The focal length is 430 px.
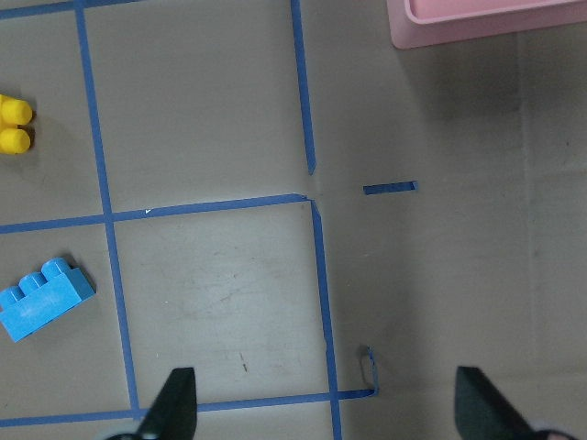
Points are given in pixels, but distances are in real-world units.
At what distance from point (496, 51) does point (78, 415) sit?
64.6 cm

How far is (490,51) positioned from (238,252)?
1.178 feet

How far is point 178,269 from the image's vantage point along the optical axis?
1.631ft

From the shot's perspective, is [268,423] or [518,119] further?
[268,423]

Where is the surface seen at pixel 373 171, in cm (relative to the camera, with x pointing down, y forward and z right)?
(-5.7, 48.1, 8.8)

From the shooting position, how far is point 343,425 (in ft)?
1.668

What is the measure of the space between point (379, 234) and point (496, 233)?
133 millimetres

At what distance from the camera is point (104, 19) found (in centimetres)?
47.4

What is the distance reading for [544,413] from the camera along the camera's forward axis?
0.500 metres

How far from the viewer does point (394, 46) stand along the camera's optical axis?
46.8cm

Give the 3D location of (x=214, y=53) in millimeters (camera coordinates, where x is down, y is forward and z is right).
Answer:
(-188, 474, -91)

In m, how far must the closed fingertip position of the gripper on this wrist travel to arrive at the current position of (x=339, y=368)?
0.363

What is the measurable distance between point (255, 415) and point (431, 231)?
30.2cm

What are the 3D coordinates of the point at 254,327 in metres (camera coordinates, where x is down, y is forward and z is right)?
(0.125, 0.501, -0.049)

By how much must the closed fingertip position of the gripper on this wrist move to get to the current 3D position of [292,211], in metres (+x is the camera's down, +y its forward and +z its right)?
(-0.070, 0.327, -0.017)

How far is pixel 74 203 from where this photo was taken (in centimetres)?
49.4

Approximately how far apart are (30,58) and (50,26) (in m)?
0.043

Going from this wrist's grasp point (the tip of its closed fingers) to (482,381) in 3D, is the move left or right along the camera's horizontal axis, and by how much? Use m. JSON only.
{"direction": "right", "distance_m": 0.045}

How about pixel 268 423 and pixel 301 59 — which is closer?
pixel 301 59

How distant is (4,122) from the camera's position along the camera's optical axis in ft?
1.522

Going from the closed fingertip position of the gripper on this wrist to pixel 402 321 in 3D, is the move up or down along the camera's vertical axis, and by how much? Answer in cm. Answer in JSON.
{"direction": "down", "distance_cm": 5.8}

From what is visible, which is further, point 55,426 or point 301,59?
point 55,426

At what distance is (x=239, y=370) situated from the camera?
0.506m

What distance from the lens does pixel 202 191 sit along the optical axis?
19.23 inches

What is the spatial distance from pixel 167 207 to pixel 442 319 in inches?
13.54
